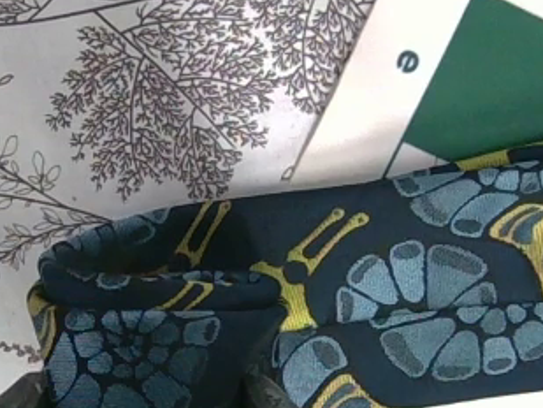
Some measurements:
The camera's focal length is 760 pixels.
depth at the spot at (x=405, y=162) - 18.8 centimeters.
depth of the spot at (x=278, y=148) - 18.5 centimeters.
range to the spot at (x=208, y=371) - 12.4 centimeters.
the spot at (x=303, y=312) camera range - 17.9 centimeters.
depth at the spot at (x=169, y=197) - 18.4 centimeters.
